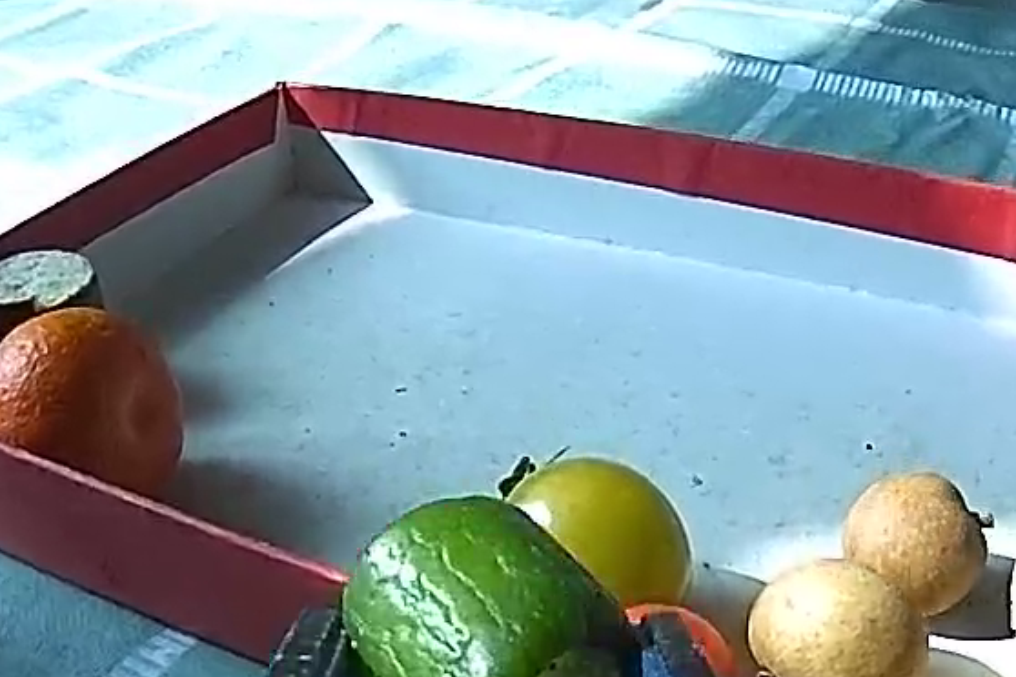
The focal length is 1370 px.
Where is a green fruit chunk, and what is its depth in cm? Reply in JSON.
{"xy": [497, 663], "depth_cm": 12.6}
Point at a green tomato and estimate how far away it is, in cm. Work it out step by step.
Location: (609, 515)
Edges: (548, 462), (685, 588)
Size in pixels = sqrt((685 - 548)^2 + (588 - 462)^2) = 186 px
Actual size: about 3.2 cm
Depth = focal length * actual size / size in pixels = 1370 * 3.2 / 186 = 23.6 cm
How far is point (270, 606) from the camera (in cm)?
22.2
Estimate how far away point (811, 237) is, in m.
0.352
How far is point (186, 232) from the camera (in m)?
0.383
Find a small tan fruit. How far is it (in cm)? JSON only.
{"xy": [913, 523], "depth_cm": 23.0}
